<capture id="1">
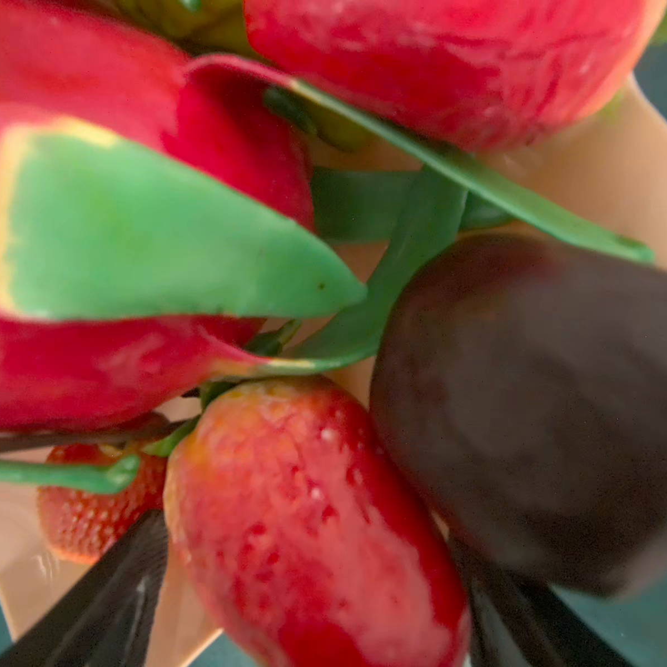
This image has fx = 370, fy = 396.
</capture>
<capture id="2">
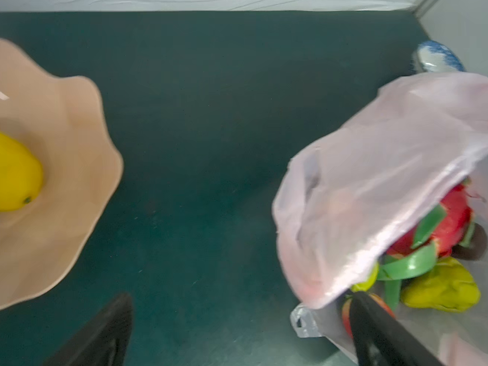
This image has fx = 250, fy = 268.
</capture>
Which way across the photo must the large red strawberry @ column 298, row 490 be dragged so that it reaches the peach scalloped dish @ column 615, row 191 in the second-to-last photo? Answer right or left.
right
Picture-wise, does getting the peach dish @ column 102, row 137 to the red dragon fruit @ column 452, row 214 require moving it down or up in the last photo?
down
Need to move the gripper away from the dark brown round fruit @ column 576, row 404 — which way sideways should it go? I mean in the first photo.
left
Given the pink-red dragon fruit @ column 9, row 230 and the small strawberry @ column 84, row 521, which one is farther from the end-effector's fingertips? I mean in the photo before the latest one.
the pink-red dragon fruit
